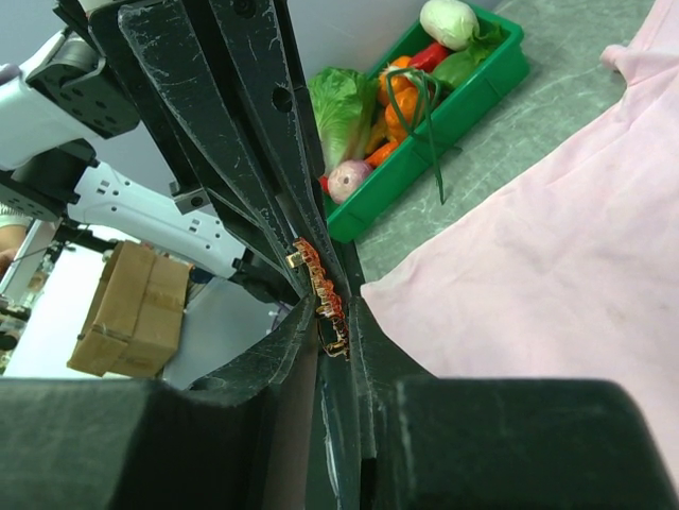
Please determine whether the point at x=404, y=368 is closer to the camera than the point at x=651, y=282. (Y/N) Y
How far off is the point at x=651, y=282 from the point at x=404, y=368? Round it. About 13 inches
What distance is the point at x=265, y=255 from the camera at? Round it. About 7 inches
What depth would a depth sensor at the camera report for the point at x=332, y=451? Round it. About 19 inches
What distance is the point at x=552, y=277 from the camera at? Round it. About 15 inches
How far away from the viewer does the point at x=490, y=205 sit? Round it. About 18 inches
